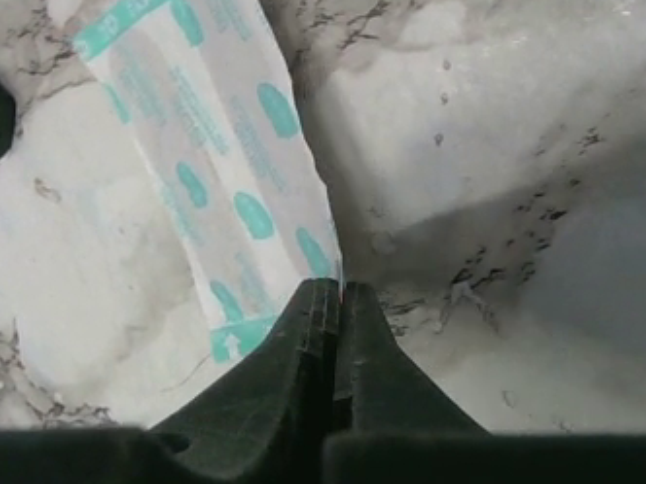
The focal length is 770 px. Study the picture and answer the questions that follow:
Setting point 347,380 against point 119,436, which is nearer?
point 119,436

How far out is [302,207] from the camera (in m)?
0.16

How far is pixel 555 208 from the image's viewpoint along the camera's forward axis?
128 mm

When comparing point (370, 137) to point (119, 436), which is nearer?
point (119, 436)

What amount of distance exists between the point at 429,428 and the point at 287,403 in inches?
0.69

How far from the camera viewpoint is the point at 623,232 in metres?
0.12

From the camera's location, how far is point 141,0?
0.550ft

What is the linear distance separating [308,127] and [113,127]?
64 millimetres

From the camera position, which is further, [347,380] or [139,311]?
[139,311]

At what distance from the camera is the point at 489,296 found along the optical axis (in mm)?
144

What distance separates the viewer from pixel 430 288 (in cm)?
15.2

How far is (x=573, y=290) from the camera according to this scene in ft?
0.43

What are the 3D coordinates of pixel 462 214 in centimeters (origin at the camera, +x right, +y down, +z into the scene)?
(2.6, -0.5, 14.0)

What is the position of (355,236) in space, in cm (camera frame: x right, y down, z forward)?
(0.7, -0.1, 15.9)

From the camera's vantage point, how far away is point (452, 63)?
12.8 centimetres

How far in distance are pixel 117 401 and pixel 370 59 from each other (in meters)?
0.16

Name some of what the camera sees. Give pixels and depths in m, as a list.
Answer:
- white-and-teal plaster packet [203,138]: 0.172 m

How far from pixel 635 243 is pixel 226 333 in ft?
0.36
